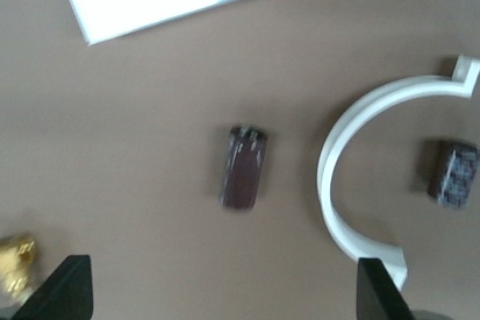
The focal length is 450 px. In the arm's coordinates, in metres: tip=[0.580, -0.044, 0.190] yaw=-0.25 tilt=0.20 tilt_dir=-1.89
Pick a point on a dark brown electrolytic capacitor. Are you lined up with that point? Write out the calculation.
Dark brown electrolytic capacitor: at (246, 143)
Spot straight below the gripper: (242, 118)
Gap right in the picture ≈ 0.003 m
Gap up in the picture ≈ -0.013 m
Picture right, in the arm's axes = (cos(yaw), sin(yaw)) = (cos(-0.25), sin(-0.25)) = (0.969, -0.247)
Picture up, in the arm's axes = (-sin(yaw), cos(yaw)) = (0.247, 0.969)
Move = gap right * picture right + gap up * picture up = 0.003 * (0.969, -0.247) + (-0.013) * (0.247, 0.969) = (0.000, -0.013) m
Target = tip + move = (0.580, -0.044) + (0.000, -0.013) = (0.580, -0.057) m
Length of the move = sqrt(0.000^2 + (-0.013)^2) = 0.013 m
Lined up (within 0.02 m)? 0.013 < 0.02, so yes
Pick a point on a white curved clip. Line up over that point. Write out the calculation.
White curved clip: at (459, 85)
Spot straight below the gripper: (242, 118)
Gap right in the picture ≈ 0.156 m
Gap up in the picture ≈ 0.029 m
Picture right, in the arm's axes = (cos(yaw), sin(yaw)) = (cos(-0.25), sin(-0.25)) = (0.969, -0.247)
Picture up, in the arm's axes = (-sin(yaw), cos(yaw)) = (0.247, 0.969)
Move = gap right * picture right + gap up * picture up = 0.156 * (0.969, -0.247) + 0.029 * (0.247, 0.969) = (0.158, -0.010) m
Target = tip + move = (0.580, -0.044) + (0.158, -0.010) = (0.738, -0.054) m
Length of the move = sqrt(0.158^2 + (-0.010)^2) = 0.158 m
Lined up to begin with (within 0.02 m)? 0.158 >= 0.02, so no
